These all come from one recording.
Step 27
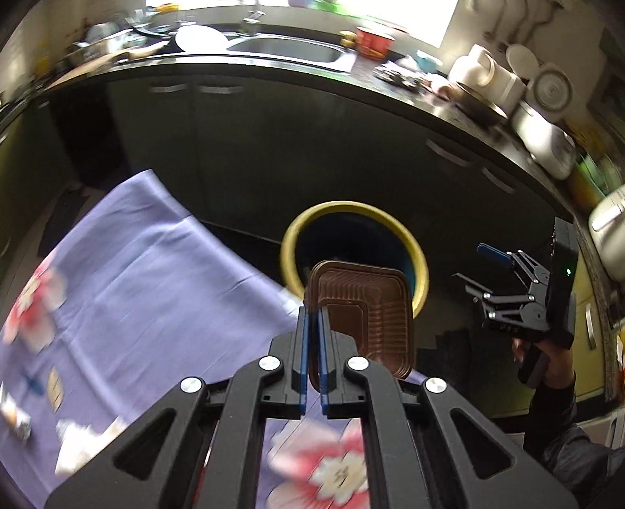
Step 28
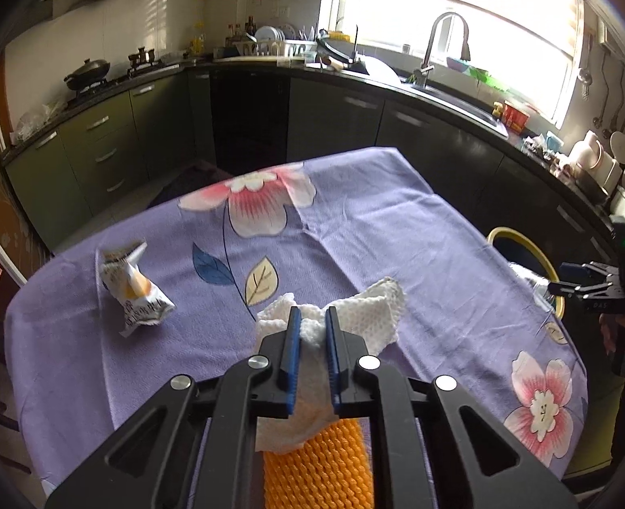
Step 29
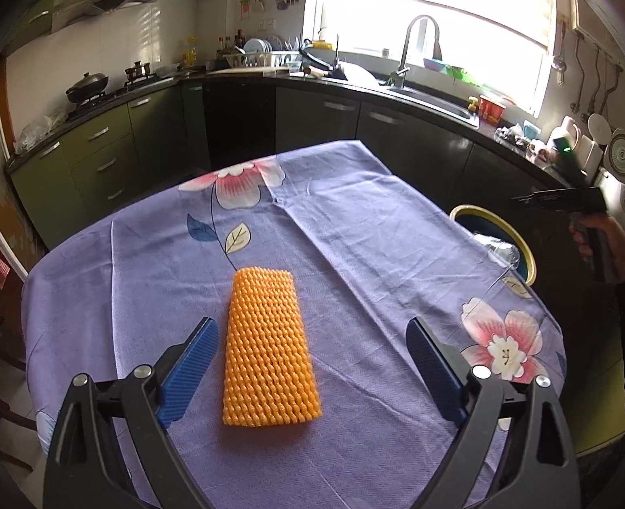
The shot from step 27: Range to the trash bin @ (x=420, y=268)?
0.381 m
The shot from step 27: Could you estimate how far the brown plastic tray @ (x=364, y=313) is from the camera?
0.146 m
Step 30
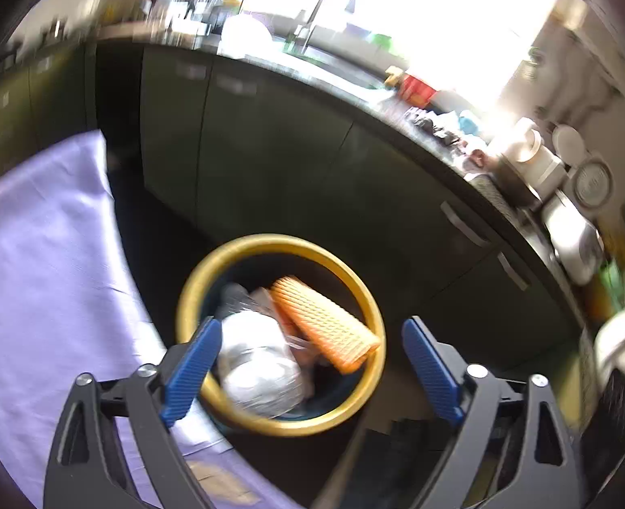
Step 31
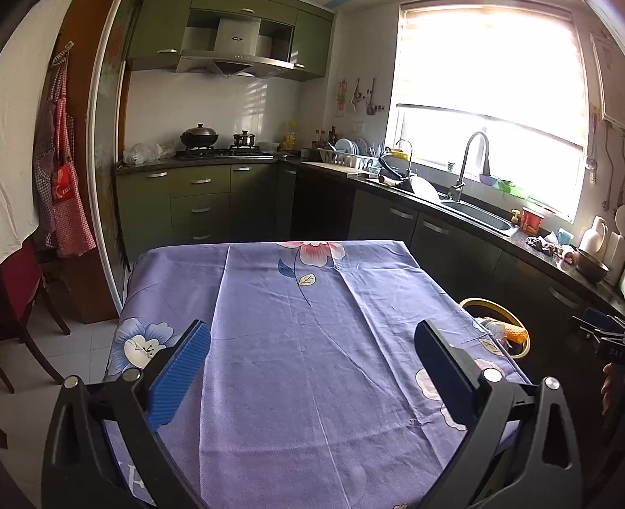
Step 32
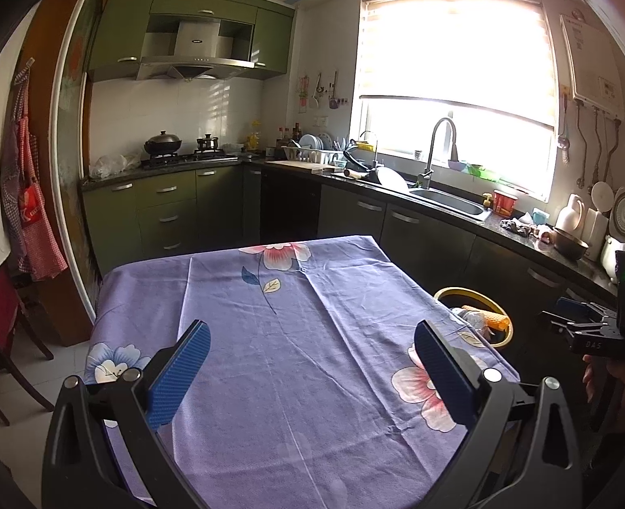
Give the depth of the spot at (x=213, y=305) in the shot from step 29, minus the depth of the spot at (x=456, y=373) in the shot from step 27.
-0.674 m
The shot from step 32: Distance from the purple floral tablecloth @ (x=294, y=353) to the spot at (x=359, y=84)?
1.882 m
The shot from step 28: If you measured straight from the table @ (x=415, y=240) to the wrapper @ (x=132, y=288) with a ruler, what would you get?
0.295 m
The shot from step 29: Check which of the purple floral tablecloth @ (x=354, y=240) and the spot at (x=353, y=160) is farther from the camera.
the spot at (x=353, y=160)
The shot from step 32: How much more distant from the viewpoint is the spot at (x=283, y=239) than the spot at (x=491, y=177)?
0.587 m
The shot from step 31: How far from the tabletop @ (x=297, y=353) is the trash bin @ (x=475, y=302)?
0.519 m
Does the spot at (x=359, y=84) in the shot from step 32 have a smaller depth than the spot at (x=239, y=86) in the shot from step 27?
no
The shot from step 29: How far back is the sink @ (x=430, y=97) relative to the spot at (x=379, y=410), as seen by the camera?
0.716 m
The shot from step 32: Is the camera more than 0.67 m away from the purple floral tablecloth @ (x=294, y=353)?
no
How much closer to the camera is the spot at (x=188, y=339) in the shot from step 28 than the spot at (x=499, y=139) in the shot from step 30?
0.425 m
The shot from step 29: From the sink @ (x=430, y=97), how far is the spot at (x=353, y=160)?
0.851 m
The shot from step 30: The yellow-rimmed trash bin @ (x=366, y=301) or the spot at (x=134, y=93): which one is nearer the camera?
the yellow-rimmed trash bin @ (x=366, y=301)
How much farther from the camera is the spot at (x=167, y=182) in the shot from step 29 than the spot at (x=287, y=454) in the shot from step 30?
0.903 m
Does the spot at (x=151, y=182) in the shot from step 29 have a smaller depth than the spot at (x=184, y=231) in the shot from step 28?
no
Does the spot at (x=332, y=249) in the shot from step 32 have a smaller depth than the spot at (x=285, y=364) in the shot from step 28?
no
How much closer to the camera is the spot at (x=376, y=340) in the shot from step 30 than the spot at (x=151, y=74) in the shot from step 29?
0.865 m
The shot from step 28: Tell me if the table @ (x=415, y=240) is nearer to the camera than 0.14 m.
no
